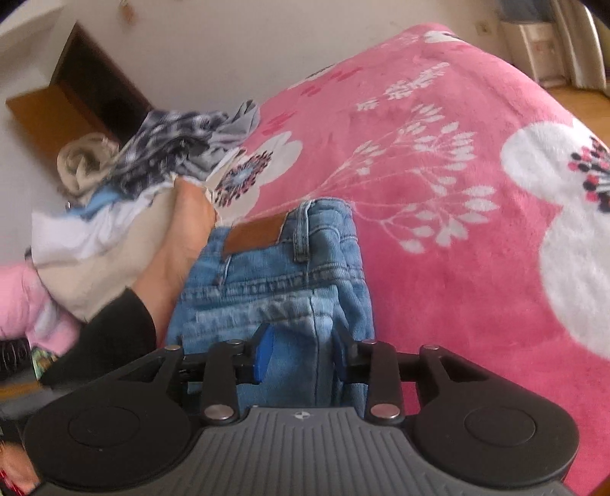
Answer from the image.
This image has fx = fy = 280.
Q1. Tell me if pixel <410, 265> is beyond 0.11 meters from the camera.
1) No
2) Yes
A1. 2

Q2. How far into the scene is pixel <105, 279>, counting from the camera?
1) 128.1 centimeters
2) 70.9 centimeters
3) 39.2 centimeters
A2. 3

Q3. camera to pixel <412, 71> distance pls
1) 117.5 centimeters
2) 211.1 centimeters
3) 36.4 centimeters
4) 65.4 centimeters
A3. 3

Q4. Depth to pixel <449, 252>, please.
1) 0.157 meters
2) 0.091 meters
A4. 1

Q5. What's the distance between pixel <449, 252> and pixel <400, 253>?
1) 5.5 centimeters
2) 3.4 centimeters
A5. 2

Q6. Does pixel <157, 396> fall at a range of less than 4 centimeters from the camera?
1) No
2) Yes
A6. 1

